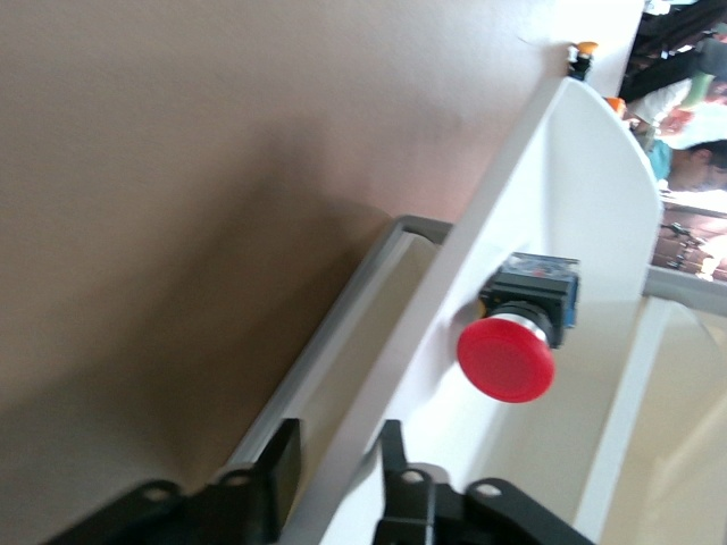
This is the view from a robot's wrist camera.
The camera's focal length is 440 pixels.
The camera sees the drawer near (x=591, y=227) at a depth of 26.7 centimetres.
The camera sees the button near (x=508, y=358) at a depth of 17.0 centimetres.
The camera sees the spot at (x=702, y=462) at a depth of 32.3 centimetres.
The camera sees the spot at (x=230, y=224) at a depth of 25.4 centimetres.
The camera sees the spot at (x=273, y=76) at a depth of 24.7 centimetres.
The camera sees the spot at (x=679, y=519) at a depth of 31.4 centimetres.
